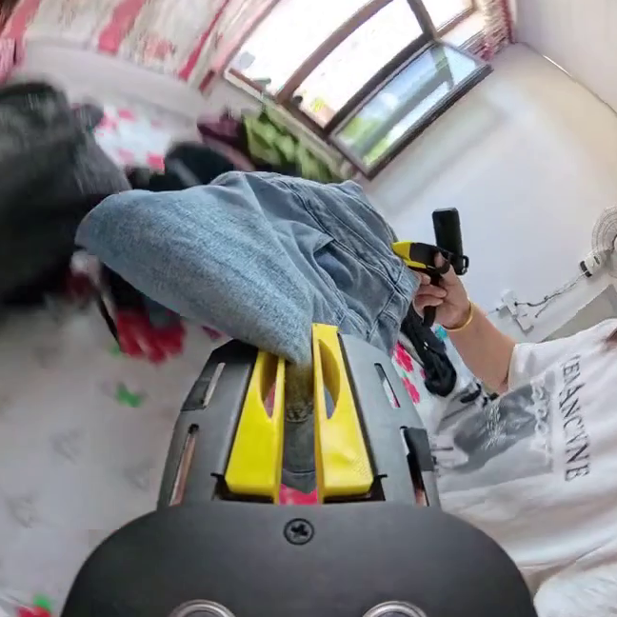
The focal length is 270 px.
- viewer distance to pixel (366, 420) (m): 0.08
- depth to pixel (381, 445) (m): 0.07
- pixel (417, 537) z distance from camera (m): 0.04
